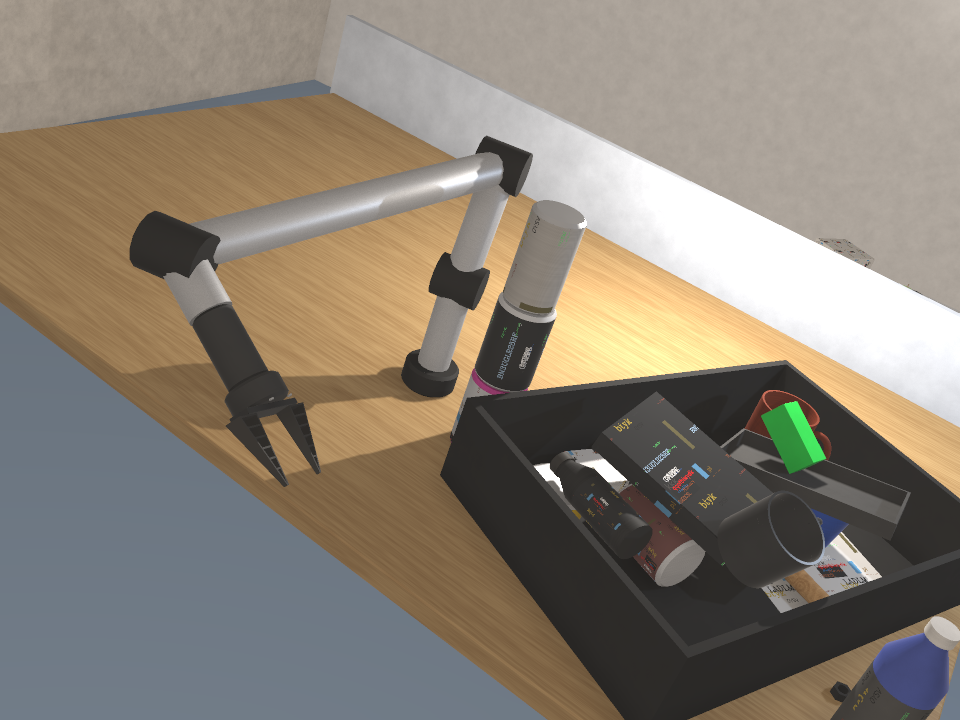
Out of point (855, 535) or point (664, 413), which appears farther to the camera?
point (855, 535)

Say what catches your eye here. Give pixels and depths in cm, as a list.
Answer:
- tray (823,482): 128.2 cm
- mug (761,545): 103.3 cm

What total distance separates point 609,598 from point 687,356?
30.98 inches

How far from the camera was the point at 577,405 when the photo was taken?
1258 millimetres

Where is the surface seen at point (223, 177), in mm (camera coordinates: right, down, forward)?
(-458, -326, 1744)

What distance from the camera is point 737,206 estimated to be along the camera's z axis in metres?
1.87

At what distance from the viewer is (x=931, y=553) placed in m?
1.32

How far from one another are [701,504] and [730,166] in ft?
11.89

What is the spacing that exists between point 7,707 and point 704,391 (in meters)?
1.39

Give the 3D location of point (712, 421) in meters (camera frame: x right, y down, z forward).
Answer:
(0.350, 0.092, 1.468)

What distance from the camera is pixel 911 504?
1337 mm

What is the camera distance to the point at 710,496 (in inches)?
44.95

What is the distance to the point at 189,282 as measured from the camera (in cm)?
91.0

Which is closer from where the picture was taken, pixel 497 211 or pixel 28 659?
pixel 497 211

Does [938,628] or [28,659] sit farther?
[28,659]

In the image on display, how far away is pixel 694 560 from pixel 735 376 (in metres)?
0.37

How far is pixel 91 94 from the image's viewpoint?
3989 mm

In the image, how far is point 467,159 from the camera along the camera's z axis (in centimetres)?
118.7
